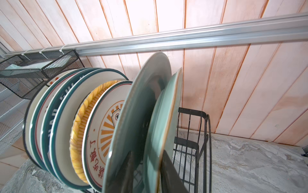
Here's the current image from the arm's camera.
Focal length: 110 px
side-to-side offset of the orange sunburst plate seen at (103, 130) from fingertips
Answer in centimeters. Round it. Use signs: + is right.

-7

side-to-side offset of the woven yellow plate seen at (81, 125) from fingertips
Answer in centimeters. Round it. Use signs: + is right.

-9

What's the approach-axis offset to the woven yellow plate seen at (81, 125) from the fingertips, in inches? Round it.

2

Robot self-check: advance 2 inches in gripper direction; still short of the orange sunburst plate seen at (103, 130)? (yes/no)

yes

